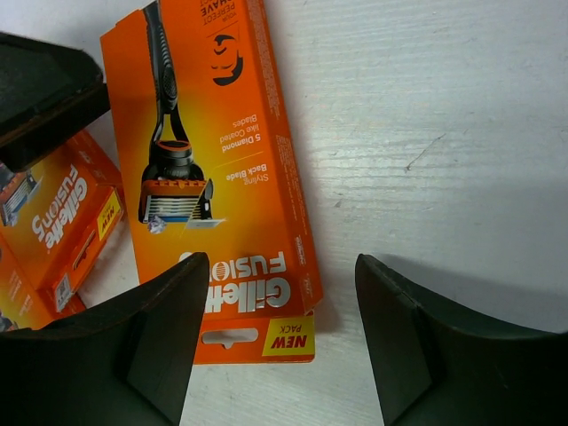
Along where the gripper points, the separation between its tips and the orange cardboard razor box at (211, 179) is 42 mm.
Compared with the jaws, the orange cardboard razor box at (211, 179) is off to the left.
